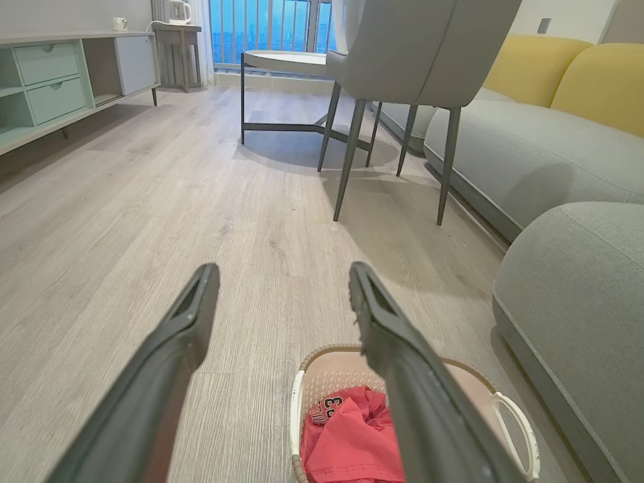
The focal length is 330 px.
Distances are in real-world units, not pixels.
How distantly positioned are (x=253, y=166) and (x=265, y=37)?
2.737 metres

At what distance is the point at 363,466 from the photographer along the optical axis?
18.14 inches

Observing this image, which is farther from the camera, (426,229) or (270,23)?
(270,23)

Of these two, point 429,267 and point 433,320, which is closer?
point 433,320

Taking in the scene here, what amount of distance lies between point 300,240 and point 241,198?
35.5 centimetres

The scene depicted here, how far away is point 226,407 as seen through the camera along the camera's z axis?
57.5cm

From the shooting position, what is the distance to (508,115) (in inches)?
51.49

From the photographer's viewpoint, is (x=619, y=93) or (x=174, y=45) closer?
(x=619, y=93)

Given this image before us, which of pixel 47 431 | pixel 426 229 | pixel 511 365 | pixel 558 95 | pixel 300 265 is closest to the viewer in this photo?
pixel 47 431

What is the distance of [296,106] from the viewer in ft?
8.988

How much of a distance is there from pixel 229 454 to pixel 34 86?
1.508 metres

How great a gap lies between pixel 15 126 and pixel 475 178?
1.836 m

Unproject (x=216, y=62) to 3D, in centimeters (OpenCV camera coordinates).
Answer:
(-117.6, -200.1, 345.9)

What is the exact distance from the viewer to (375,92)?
98.8 cm

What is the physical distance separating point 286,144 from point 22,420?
5.388 feet

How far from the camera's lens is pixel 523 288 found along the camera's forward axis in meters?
0.646

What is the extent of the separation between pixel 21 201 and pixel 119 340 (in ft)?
2.790

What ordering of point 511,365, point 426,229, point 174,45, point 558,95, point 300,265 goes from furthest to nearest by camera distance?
point 174,45 → point 558,95 → point 426,229 → point 300,265 → point 511,365

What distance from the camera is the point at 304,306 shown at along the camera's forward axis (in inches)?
31.85

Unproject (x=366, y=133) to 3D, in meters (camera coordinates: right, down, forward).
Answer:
(0.277, -0.688, 2.065)

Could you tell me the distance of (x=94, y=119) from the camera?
1.960 meters

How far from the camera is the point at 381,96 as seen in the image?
0.995 metres

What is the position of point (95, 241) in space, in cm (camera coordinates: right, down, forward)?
(-69.0, 0.1, 93.1)
